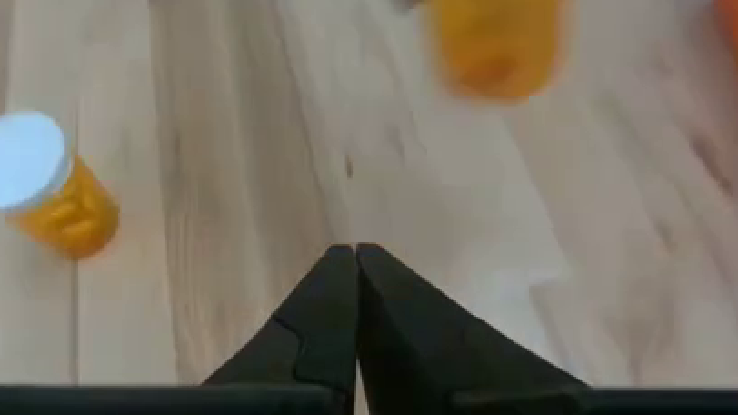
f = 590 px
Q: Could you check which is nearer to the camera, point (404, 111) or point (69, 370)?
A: point (69, 370)
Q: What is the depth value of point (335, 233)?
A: 10.9 in
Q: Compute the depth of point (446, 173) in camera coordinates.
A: 11.4 in
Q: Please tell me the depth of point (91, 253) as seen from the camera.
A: 10.7 in
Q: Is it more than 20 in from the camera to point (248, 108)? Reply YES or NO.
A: NO
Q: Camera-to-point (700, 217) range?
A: 10.9 in
